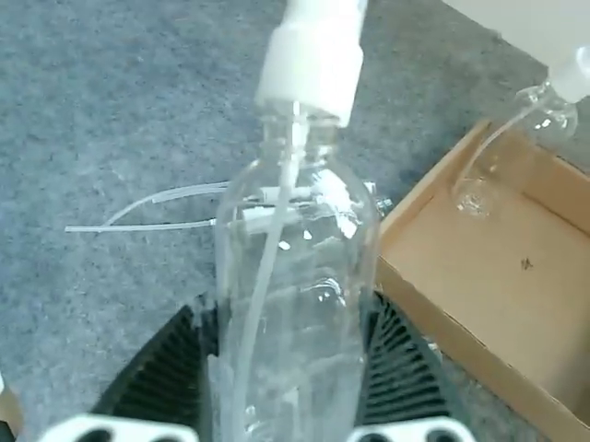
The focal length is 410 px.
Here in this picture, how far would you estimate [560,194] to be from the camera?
0.976ft

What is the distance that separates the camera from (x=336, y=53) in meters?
0.099

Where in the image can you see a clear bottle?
(296, 239)

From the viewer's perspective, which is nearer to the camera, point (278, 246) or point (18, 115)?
point (278, 246)

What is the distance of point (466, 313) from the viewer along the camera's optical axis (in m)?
0.257

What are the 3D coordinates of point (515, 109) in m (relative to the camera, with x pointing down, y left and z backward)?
(-0.066, -0.124, -0.246)

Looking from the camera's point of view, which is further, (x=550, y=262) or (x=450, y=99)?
(x=450, y=99)

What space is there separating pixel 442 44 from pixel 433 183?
0.214 meters

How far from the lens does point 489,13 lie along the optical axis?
430mm

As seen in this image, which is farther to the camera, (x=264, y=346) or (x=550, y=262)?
(x=550, y=262)

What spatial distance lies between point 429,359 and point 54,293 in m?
0.222

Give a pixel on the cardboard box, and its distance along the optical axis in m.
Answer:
(478, 313), 0.258 m

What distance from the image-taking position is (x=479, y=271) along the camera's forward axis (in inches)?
10.82

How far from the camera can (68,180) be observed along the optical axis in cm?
27.9

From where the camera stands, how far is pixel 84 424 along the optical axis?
7.1 centimetres

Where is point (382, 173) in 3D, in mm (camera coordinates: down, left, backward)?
(-36, -57, -312)

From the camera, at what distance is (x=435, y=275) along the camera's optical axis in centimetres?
26.9

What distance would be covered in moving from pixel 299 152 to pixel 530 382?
178 mm

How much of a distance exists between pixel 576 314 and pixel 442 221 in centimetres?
10.0
